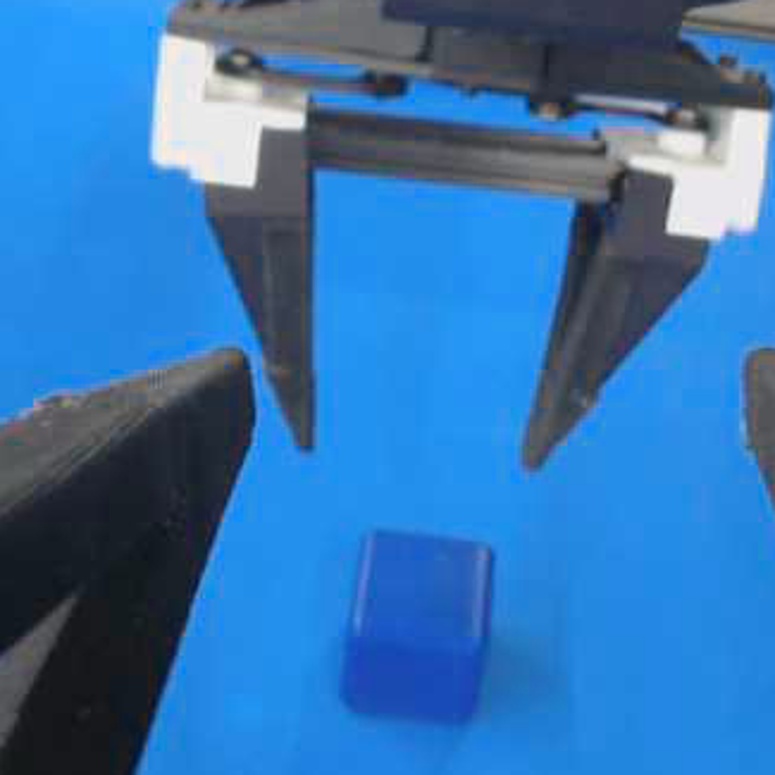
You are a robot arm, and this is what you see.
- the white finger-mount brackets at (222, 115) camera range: 12 in
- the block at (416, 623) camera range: 17 in
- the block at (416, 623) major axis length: 2 in
